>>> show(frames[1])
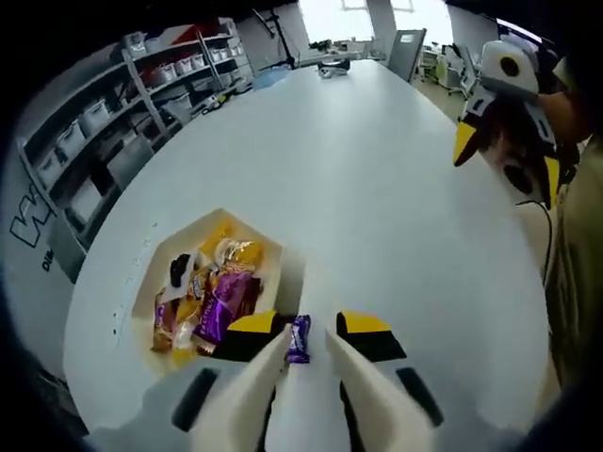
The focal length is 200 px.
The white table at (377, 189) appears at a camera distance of 8.8 inches.
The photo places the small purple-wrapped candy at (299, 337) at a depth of 5.4 inches.
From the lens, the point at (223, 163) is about 14.7 inches away.
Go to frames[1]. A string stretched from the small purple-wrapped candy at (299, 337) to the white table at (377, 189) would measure 7.1 inches.
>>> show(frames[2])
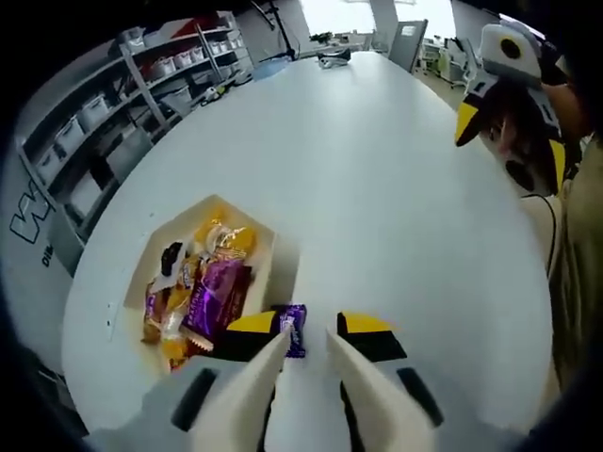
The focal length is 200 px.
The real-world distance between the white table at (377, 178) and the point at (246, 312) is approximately 7.4 inches.
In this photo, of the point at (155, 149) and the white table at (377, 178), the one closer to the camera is the white table at (377, 178).
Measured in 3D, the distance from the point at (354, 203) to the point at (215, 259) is 5.5 inches.
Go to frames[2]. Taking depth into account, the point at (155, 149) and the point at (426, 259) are 39.3 inches apart.
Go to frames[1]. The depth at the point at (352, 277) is 6.6 inches.
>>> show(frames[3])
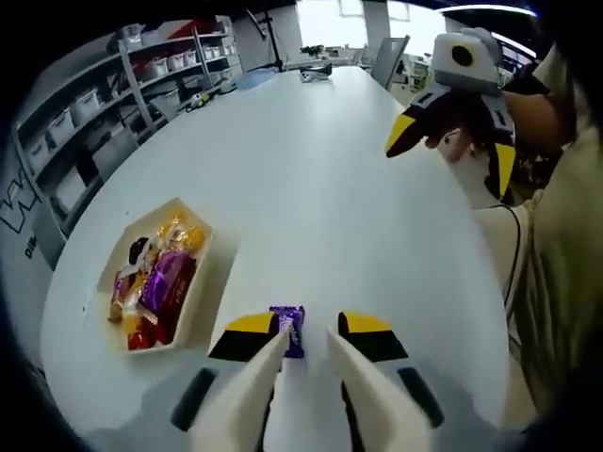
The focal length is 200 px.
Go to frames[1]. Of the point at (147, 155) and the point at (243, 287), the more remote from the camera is the point at (147, 155).
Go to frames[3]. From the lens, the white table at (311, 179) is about 9.8 inches away.
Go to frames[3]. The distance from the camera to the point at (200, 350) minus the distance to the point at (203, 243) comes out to -2.3 inches.
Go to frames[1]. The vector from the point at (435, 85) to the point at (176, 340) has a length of 182.6 inches.
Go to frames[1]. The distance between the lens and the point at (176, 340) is 5.1 inches.
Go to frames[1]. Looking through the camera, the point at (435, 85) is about 100.9 inches away.
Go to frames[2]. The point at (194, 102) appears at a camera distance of 77.9 inches.
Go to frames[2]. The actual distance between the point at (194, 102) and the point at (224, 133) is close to 96.9 inches.
